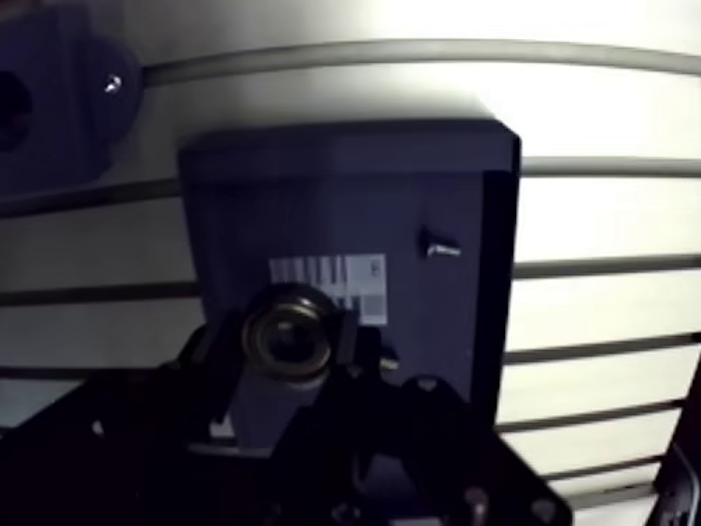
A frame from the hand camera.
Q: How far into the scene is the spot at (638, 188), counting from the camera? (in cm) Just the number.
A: 22.0
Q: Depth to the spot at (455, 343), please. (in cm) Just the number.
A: 24.9
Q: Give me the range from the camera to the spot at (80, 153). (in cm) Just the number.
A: 19.2
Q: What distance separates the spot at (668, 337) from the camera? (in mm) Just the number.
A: 262
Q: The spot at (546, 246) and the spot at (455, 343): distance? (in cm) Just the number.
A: 6.2
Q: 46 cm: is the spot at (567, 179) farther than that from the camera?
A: no
